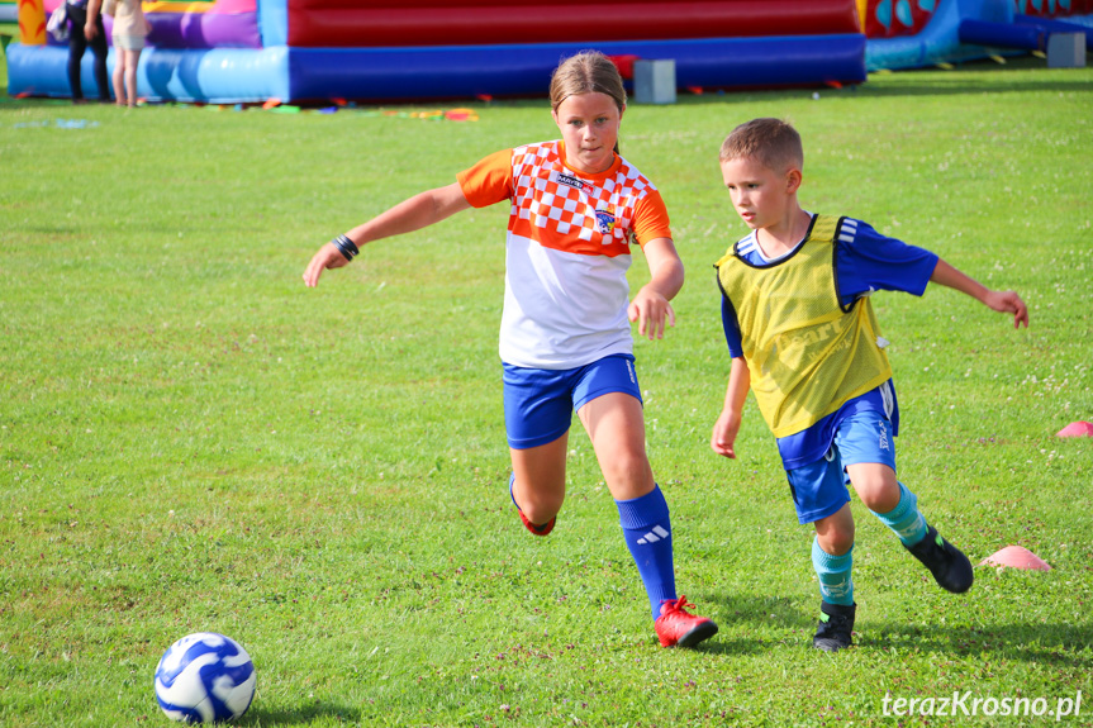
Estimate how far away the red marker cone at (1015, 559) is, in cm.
914.1
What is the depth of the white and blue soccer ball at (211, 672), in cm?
703.5
